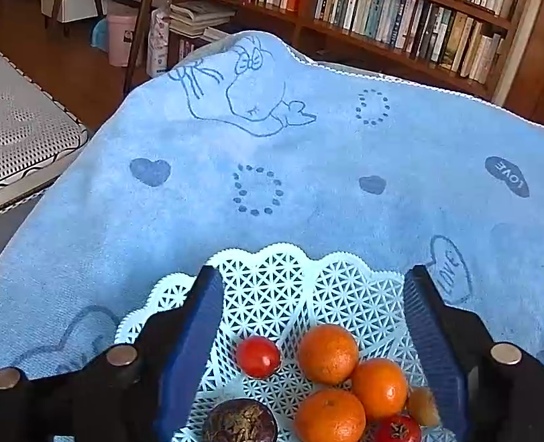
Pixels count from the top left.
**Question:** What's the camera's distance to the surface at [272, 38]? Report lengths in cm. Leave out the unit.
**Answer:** 50.9

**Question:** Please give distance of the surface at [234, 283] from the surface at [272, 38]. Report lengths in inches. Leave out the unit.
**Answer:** 14.6

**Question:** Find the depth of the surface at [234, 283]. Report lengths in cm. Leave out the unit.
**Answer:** 26.7

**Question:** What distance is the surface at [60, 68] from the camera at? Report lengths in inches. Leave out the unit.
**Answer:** 87.7

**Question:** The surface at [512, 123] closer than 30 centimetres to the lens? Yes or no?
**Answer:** No

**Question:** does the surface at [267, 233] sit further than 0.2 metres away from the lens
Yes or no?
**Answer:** Yes

